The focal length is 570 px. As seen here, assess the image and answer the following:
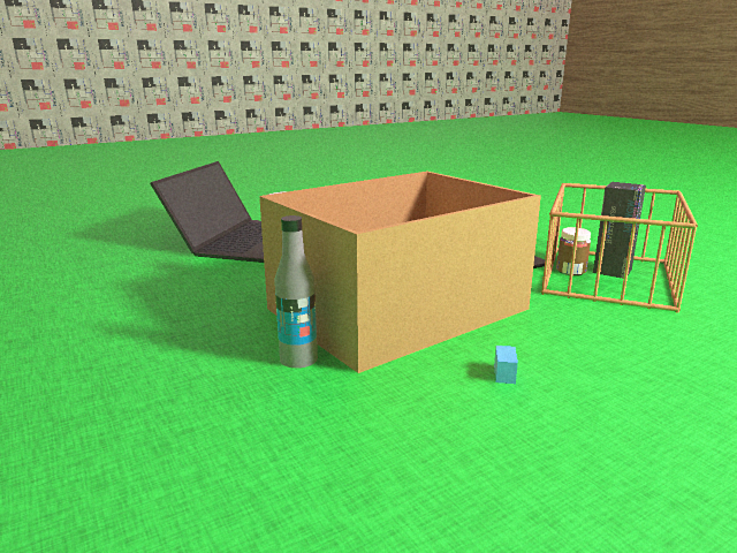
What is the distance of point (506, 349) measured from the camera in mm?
866

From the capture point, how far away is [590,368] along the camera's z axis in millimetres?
885

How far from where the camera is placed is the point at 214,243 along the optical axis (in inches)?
57.06

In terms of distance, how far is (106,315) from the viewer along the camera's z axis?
3.529ft

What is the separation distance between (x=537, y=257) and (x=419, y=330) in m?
0.547

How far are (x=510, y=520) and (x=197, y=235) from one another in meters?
1.069

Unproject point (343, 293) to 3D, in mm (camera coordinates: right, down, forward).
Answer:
(-37, 25, 858)

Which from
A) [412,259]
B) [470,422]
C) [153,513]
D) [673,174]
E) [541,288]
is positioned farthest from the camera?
[673,174]

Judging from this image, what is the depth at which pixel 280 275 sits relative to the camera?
33.30 inches

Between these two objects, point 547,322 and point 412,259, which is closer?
point 412,259

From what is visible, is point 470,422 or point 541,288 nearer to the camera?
point 470,422

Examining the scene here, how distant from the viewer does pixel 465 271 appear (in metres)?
0.954

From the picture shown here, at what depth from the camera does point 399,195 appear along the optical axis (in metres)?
1.204

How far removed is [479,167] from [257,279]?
1553 mm

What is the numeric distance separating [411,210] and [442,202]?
7.0cm

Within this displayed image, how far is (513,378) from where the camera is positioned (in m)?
0.839

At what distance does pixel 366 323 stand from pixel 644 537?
0.439 meters

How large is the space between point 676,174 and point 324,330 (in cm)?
202.6

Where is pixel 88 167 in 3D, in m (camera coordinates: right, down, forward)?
(-1.252, -0.486, 2.561)

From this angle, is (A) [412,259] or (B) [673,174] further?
(B) [673,174]

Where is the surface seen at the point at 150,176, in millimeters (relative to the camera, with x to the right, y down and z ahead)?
(-896, -409, 2353)

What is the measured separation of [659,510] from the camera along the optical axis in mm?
605

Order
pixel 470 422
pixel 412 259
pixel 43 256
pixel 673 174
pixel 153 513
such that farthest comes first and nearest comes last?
1. pixel 673 174
2. pixel 43 256
3. pixel 412 259
4. pixel 470 422
5. pixel 153 513
